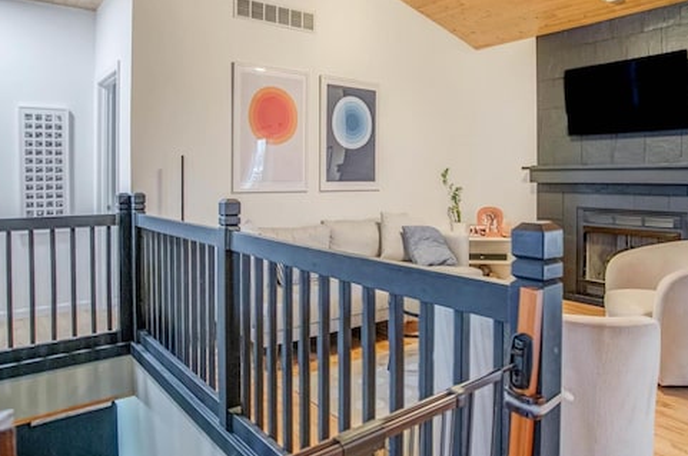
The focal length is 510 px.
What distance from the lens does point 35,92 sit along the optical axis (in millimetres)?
4402

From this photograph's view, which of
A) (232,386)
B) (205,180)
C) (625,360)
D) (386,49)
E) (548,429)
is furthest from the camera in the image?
(386,49)

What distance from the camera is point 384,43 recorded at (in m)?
5.03

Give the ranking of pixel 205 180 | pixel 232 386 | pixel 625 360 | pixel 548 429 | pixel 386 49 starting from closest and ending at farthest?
pixel 548 429, pixel 625 360, pixel 232 386, pixel 205 180, pixel 386 49

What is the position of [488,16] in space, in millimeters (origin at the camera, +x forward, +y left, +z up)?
(4996, -1449, 2123)

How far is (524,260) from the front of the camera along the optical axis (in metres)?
1.07

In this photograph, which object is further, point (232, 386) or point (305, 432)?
point (232, 386)

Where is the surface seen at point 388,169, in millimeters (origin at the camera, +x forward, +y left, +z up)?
(5157, -454, 598)

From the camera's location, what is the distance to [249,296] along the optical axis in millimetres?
2173

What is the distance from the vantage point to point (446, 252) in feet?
15.1

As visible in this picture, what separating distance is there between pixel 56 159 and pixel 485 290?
447 cm

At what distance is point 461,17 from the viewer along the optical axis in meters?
5.15

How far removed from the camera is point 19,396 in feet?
10.0

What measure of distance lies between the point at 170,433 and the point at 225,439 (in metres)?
0.78

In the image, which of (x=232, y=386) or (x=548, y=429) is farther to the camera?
(x=232, y=386)

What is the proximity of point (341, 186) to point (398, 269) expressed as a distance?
3449 millimetres

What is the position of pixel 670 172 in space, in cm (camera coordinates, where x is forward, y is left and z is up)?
(429, -282, 48)

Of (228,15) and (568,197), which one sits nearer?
(228,15)

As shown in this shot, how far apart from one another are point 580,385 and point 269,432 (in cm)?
119

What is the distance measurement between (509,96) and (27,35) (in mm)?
4686

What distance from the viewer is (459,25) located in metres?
5.30

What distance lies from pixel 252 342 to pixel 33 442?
885 millimetres

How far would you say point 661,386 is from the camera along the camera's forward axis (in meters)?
3.10
